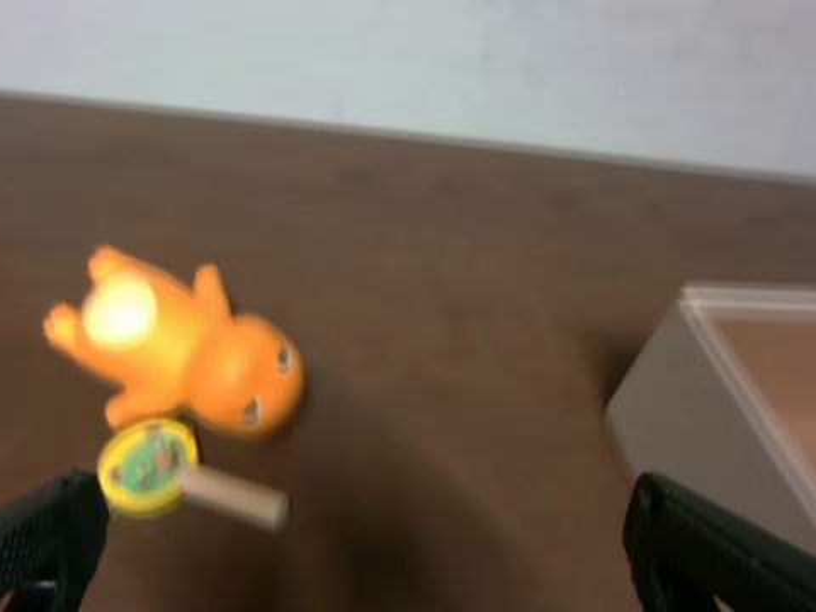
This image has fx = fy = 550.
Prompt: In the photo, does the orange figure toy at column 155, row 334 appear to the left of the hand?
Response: Yes.

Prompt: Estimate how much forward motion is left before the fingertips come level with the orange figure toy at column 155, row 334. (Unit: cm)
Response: ~17.9 cm.

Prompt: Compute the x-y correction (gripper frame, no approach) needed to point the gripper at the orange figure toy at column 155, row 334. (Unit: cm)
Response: 10.4 cm left and 6.6 cm down.

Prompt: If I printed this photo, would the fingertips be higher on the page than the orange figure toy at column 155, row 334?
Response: No.

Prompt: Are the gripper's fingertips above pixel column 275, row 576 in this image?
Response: Yes.

